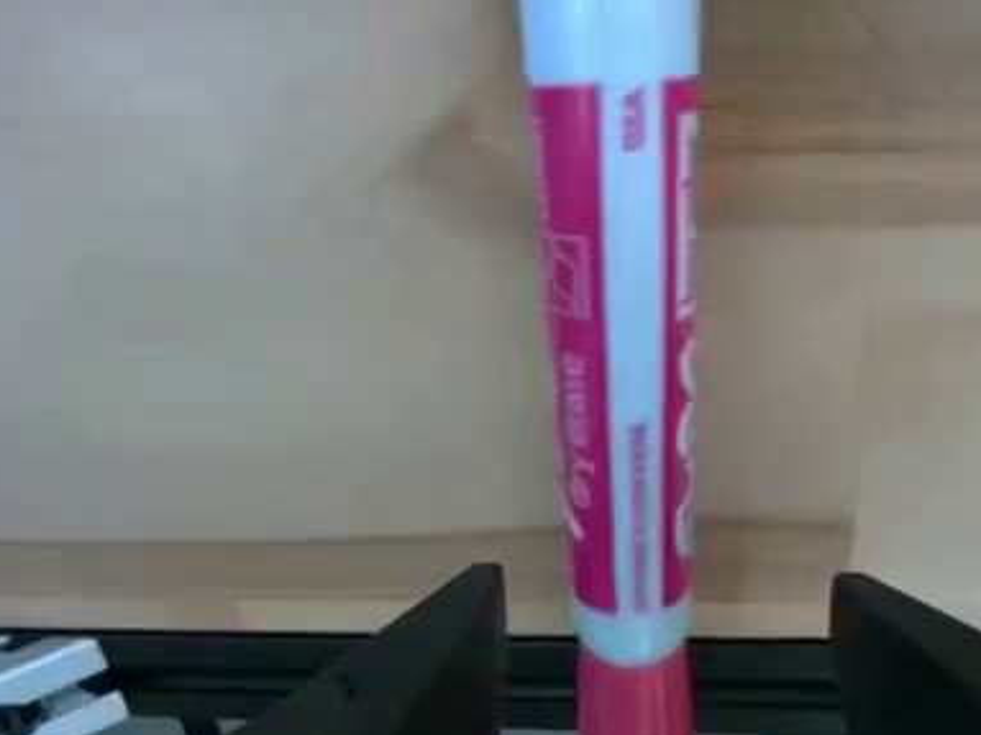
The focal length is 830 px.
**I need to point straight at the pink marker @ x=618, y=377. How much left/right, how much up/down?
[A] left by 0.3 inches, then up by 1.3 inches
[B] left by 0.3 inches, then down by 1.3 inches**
A

